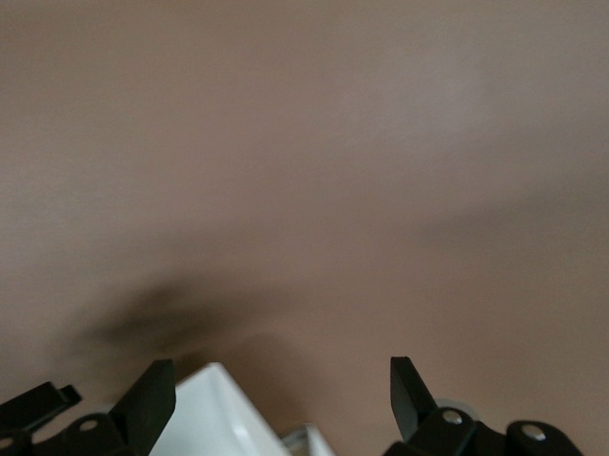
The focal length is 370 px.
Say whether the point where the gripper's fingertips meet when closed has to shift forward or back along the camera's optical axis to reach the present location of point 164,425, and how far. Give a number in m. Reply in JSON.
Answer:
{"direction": "back", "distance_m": 0.029}

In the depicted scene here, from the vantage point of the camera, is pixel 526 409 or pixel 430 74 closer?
pixel 430 74

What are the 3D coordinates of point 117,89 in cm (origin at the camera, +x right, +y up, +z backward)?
(-21.1, 15.7, -40.8)

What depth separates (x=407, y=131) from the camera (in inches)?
16.87

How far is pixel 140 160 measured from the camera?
42.1 centimetres

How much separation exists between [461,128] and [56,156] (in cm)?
46.8

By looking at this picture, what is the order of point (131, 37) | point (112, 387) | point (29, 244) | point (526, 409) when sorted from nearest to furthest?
point (131, 37) < point (29, 244) < point (112, 387) < point (526, 409)

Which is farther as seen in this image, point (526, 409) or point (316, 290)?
point (526, 409)

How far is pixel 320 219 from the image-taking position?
17.36 inches

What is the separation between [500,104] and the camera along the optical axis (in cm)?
42.8

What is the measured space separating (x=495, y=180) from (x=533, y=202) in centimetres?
5.8

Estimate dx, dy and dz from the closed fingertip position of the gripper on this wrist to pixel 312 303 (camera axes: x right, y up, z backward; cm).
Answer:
(1.8, -3.2, -29.3)

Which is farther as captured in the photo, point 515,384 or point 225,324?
point 515,384

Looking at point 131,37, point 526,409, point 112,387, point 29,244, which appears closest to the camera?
point 131,37

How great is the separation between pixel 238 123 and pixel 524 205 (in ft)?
1.176

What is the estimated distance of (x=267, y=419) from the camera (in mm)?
478

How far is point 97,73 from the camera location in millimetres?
405

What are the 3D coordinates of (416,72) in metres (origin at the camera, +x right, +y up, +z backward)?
(0.125, 0.179, -0.418)

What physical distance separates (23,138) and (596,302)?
72.6 cm

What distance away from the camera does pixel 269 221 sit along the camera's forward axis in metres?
0.439

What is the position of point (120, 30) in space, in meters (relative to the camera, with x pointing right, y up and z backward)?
(-0.204, 0.218, -0.399)

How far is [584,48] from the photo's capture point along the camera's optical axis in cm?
42.1

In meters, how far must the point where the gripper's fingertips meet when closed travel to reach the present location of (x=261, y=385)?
0.340

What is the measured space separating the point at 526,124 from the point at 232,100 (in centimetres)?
34.5

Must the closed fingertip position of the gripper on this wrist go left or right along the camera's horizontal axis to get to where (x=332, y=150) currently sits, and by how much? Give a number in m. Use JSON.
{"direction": "right", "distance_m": 0.041}

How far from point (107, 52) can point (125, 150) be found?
0.107 m

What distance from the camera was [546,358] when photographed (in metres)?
0.483
